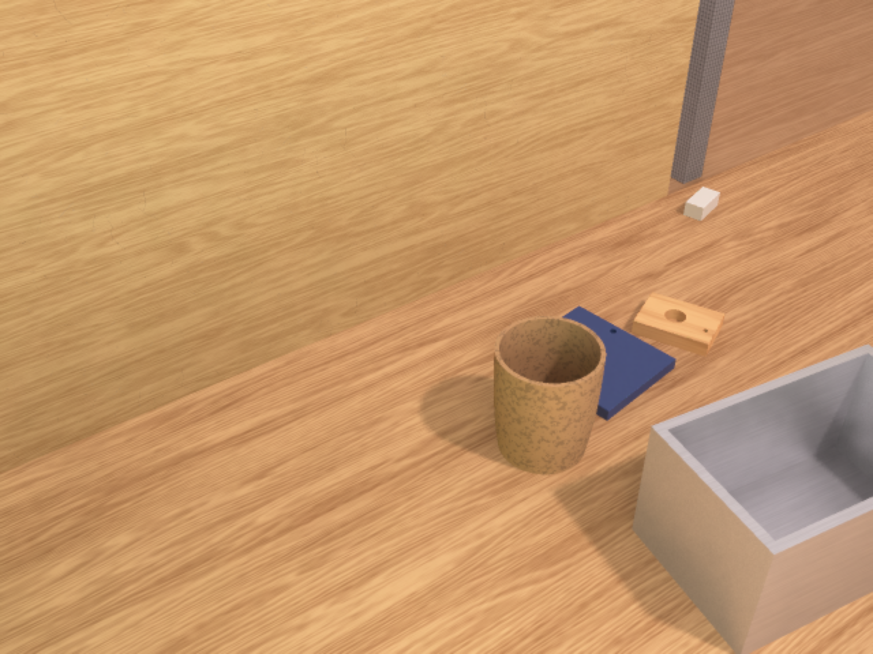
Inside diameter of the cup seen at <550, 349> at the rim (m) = 0.073
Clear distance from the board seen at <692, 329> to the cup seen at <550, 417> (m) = 0.127
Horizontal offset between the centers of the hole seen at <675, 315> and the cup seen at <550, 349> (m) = 0.192
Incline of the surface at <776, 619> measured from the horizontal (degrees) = 90
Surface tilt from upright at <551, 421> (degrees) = 2
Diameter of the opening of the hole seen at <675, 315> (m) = 0.019
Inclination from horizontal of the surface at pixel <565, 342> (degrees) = 89
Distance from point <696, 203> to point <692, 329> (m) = 0.210
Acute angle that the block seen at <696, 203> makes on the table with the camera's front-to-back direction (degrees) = 38
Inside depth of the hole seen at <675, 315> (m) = 0.011
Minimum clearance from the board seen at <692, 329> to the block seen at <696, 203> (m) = 0.162
